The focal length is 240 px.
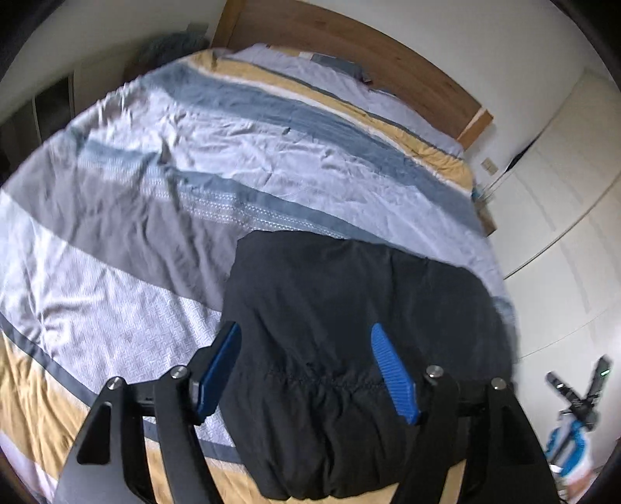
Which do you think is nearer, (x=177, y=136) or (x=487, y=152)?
(x=177, y=136)

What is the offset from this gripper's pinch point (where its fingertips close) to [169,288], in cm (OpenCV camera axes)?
(-19.8, 0.4, 16.9)

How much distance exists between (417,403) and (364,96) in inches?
52.61

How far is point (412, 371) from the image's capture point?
0.07 meters

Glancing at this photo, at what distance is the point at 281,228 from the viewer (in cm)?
44.4

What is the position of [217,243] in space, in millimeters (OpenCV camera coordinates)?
(-147, -28, 371)

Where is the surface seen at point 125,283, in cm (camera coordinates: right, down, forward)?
(-26.3, 3.3, 27.0)

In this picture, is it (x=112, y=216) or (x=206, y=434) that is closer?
(x=206, y=434)

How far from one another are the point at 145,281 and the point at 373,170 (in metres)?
0.70

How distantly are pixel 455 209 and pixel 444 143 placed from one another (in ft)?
1.75

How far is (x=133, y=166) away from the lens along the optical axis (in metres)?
0.37

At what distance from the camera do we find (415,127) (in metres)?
1.05

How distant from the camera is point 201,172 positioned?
1.440ft

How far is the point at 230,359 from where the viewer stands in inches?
3.70

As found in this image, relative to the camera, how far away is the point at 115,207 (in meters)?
0.31

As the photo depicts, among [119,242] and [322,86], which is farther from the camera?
[322,86]

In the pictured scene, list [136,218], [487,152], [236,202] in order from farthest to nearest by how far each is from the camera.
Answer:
[487,152]
[236,202]
[136,218]

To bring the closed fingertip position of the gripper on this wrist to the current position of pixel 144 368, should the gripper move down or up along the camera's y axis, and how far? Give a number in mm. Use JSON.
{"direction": "down", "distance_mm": 101}

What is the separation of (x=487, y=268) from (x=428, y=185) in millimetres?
421

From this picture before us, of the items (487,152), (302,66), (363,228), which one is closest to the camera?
(363,228)

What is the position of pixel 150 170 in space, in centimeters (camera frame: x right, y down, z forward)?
(-31.9, -18.3, 37.9)

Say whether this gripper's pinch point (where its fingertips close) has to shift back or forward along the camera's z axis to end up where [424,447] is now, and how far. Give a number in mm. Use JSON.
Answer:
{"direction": "back", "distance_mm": 89}

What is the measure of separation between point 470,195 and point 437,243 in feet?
2.56

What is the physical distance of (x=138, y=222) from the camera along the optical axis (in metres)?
0.32

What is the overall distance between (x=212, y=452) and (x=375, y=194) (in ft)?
2.24

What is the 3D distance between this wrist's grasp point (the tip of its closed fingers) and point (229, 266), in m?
0.26

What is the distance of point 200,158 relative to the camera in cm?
45.9
